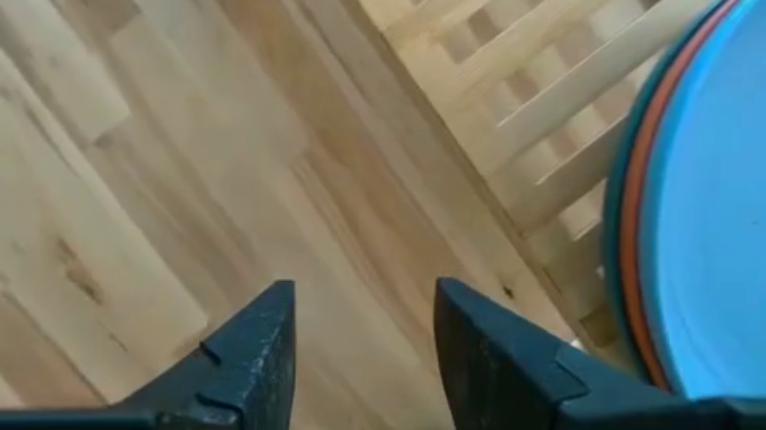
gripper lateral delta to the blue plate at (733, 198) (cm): right by 13.4
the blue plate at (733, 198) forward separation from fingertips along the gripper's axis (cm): 7.6
